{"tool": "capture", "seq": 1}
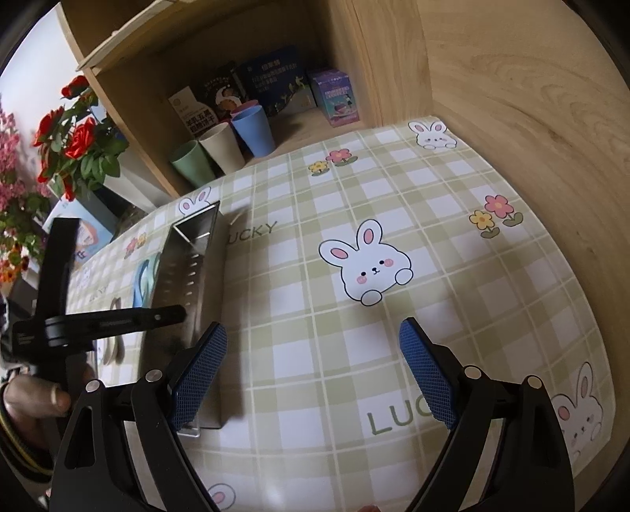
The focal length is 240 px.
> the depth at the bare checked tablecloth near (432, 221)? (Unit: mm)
240 millimeters
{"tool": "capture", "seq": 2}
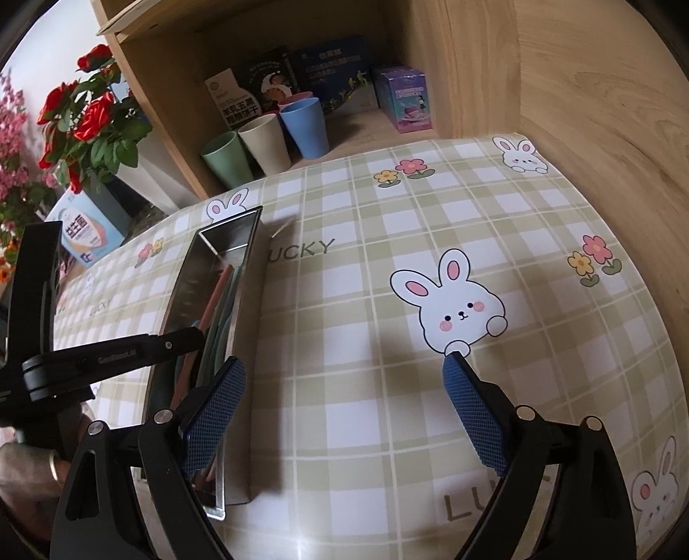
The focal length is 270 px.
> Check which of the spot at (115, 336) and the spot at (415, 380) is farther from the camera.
the spot at (115, 336)
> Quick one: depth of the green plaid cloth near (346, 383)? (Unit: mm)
182 millimeters
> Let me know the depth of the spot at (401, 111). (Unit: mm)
409 millimeters
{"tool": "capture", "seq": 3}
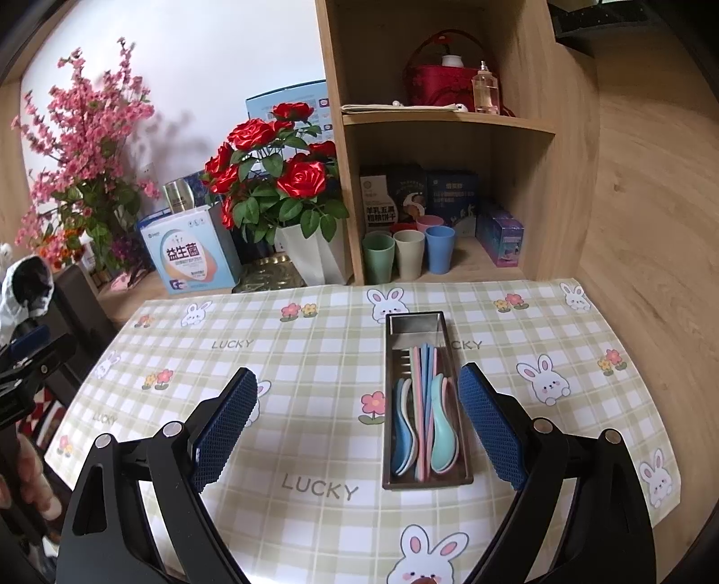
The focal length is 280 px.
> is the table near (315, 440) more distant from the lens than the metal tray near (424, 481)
yes
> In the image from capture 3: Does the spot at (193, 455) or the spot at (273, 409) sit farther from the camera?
the spot at (273, 409)
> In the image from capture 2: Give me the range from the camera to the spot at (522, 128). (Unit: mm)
319 millimeters
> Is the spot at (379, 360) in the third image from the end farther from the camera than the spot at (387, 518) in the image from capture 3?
no
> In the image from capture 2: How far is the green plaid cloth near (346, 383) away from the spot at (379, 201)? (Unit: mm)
201 millimeters
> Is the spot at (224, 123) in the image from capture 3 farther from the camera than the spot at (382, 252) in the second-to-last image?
yes
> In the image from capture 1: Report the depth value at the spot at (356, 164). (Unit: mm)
337 millimeters
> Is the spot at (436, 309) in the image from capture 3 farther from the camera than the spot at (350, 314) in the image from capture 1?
yes
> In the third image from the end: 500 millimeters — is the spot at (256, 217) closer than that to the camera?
yes
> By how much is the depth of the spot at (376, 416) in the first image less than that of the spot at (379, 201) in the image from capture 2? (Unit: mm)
142 millimeters
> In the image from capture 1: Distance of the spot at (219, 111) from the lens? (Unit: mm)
490 millimeters
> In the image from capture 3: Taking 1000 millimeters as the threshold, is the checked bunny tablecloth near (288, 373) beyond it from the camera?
no
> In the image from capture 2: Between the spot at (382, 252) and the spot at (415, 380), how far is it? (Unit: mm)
122 millimeters
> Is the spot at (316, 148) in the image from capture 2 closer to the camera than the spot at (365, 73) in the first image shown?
no
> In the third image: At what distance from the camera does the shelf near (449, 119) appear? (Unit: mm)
377 millimeters
